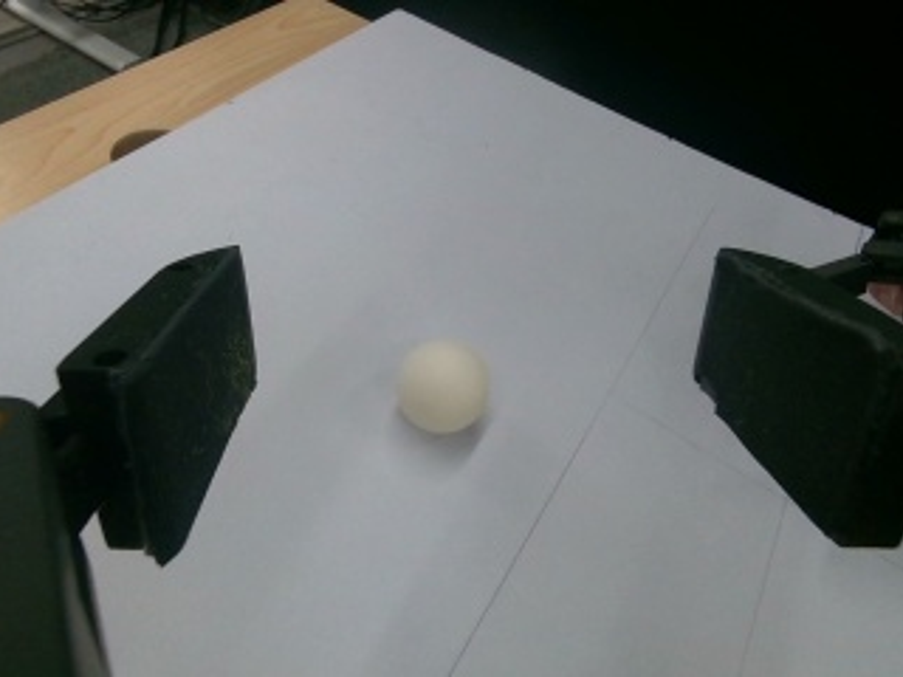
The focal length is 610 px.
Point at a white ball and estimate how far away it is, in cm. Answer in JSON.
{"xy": [444, 370], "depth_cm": 25.0}
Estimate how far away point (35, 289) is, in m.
0.289
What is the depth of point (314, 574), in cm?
22.8
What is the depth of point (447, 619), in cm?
22.6
